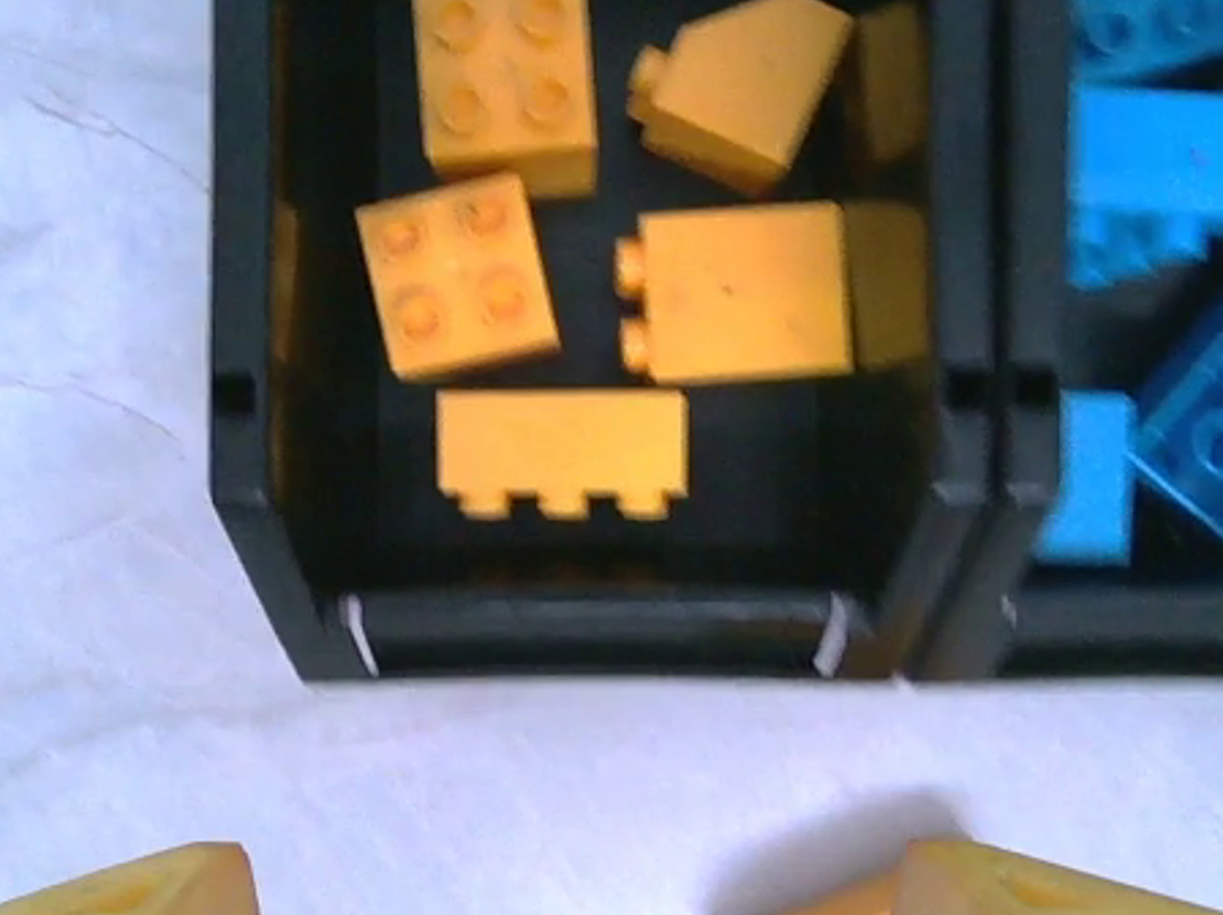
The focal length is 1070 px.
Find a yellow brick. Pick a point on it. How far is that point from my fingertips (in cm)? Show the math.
Where the fingertips would meet: pixel (573, 901), depth ≈ 9.3 cm
Yellow brick: pixel (456, 268), depth ≈ 20.1 cm
Forward = object depth − fingertip depth = 20.1 − 9.3 = 10.8 cm
Right of the fingertips ≈ -2.1 cm
Down from the fingertips ≈ -7.8 cm
Straight-line distance = √(forward² + right² + down²) = √(10.8² + (-2.1)² + (-7.8)²) = 13.5 cm
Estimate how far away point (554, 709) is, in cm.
24.6
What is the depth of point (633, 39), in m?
0.236
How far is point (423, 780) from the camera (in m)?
0.247
